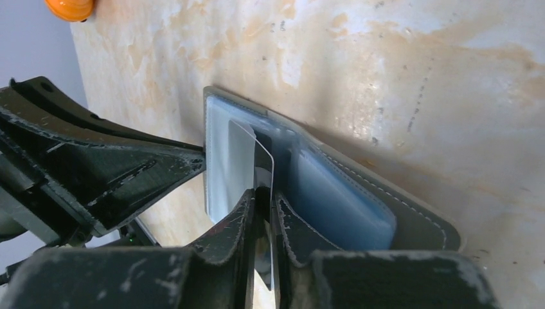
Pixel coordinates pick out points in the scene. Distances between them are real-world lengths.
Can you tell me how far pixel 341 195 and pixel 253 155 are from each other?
5.4 centimetres

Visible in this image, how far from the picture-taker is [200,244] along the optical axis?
0.08 metres

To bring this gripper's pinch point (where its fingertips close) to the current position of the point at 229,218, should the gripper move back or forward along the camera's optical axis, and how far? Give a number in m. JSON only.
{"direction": "back", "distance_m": 0.048}

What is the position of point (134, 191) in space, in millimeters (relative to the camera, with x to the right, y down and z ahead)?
(-93, 24, 187)

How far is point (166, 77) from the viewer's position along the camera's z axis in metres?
0.23

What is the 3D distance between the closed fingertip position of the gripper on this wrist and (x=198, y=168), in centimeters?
6.9

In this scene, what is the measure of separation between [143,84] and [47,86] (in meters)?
0.11

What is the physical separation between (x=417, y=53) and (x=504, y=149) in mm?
38

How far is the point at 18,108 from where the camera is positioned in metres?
0.15

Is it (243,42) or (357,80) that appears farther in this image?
(243,42)

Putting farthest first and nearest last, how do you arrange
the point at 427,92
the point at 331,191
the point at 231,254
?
the point at 331,191
the point at 427,92
the point at 231,254

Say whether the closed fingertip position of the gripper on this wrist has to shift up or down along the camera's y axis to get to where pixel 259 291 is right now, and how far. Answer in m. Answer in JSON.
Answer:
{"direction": "down", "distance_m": 0.078}

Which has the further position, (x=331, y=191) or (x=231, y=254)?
(x=331, y=191)

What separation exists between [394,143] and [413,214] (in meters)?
0.03

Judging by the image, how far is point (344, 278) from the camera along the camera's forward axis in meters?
0.03

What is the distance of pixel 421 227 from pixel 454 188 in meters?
0.02

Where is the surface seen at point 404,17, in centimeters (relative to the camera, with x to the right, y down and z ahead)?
(4.2, -4.5, 8.8)

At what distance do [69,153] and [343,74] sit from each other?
0.16 m

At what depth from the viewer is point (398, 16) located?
0.09 m

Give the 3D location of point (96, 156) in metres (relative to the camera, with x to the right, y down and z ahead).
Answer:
(-0.108, 0.000, 0.169)

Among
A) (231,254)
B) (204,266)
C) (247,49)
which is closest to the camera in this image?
(204,266)

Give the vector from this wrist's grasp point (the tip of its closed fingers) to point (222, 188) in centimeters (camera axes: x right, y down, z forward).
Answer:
(-2.9, 0.1, 3.5)

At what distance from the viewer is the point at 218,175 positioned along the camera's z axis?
0.604 ft

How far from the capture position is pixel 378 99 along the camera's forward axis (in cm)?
10.1

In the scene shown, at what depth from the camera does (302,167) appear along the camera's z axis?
0.420 ft

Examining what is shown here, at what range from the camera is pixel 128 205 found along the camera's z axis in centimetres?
18.9

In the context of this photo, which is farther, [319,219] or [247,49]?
[247,49]
